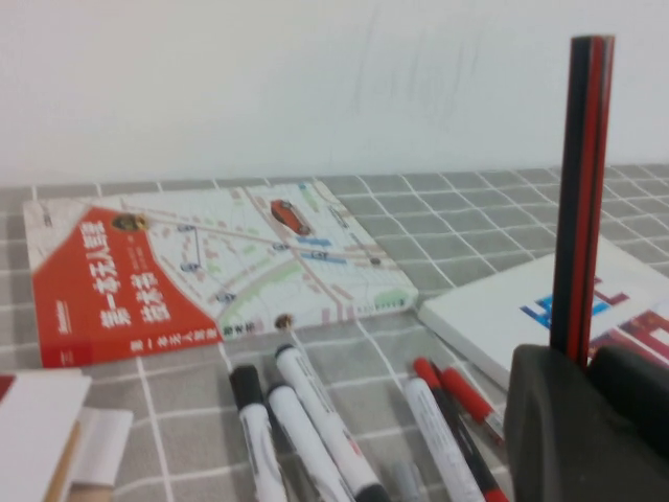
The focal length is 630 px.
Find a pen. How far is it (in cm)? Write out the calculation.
Position in the image: (245, 381)
Endpoints: (244, 437), (270, 432)
Apparent size = sqrt((270 - 244)^2 + (437 - 432)^2) = 26 px
Real size ≈ 1.3 cm
Distance = focal length * real size / apparent size = 630 * 1.3 / 26 = 31.5 cm
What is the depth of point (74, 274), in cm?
40.2
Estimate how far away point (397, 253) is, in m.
0.517
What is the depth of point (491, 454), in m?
0.344
